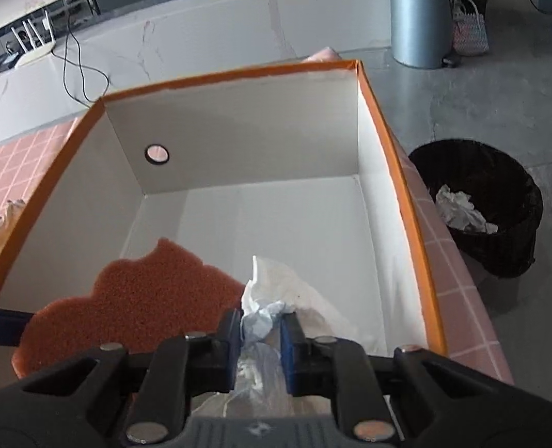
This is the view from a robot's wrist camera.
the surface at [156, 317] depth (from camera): 0.17 m.
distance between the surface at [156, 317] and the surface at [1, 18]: 1.93 m.
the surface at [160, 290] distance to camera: 0.18 m.
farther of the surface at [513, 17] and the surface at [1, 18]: The surface at [513, 17].
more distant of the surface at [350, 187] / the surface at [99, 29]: The surface at [99, 29].
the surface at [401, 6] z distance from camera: 1.17 m.
